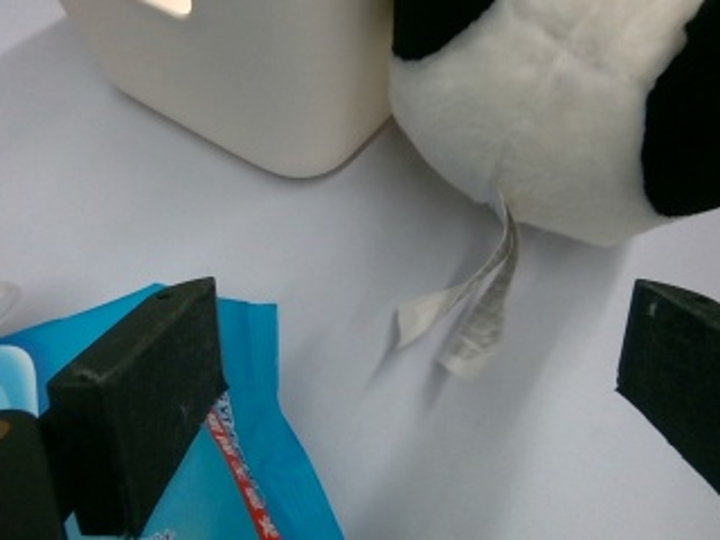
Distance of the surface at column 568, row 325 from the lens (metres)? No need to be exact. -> Approximately 0.22 m.
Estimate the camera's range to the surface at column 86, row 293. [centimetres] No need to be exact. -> Maybe 22 cm.
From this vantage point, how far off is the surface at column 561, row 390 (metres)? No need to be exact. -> 0.20 m or so.
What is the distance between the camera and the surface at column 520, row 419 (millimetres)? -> 195 mm or so.
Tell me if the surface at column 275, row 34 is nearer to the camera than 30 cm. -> Yes
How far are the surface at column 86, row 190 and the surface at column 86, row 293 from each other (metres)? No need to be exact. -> Looks like 0.06 m.
